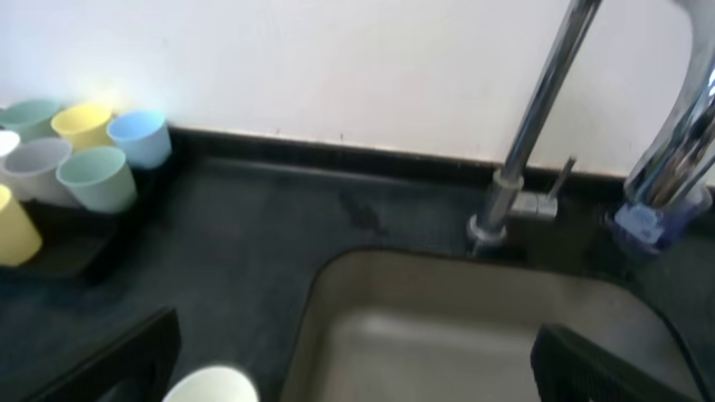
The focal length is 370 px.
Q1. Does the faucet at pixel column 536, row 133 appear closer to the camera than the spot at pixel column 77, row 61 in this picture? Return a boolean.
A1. true

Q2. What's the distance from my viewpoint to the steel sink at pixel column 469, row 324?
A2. 48.8 centimetres

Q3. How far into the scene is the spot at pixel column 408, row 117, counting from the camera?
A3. 52.4 centimetres

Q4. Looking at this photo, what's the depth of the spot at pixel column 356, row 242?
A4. 49.4 centimetres

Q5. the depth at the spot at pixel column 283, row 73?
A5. 50.2 centimetres

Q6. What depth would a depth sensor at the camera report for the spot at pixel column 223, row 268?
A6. 46.3 centimetres

